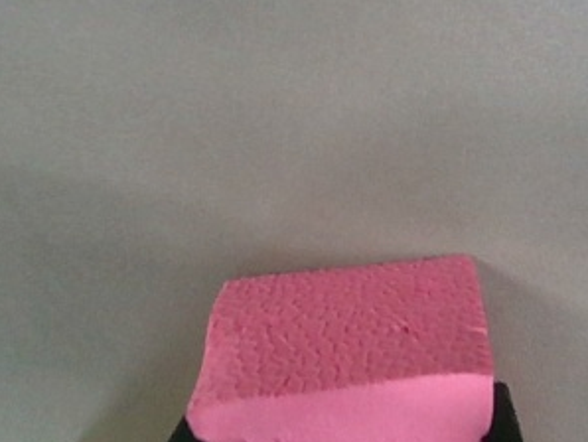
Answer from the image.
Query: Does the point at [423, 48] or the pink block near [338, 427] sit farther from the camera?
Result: the point at [423, 48]
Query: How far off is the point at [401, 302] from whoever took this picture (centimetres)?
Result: about 15.6 cm
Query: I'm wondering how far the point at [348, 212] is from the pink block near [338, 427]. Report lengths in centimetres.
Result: about 6.1 cm
